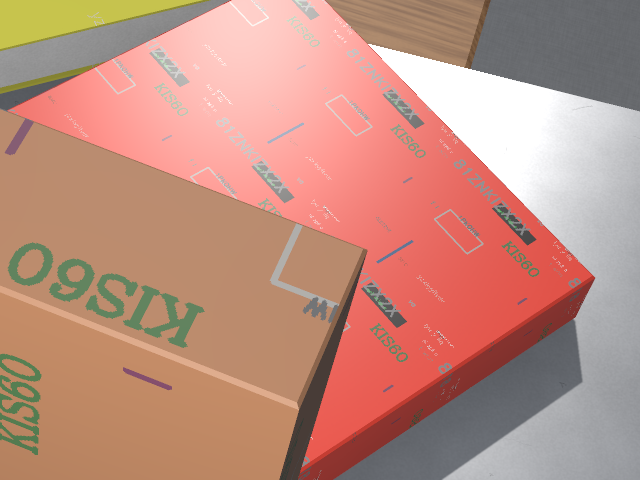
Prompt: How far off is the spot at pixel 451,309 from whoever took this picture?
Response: Looks like 0.496 metres.

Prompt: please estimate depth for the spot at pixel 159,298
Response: 0.312 metres from the camera.

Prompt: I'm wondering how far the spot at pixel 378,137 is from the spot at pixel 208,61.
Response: That's roughly 0.057 metres.

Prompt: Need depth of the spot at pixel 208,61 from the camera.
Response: The camera is 0.534 metres from the spot at pixel 208,61.

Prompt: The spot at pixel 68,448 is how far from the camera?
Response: Close to 0.346 metres.

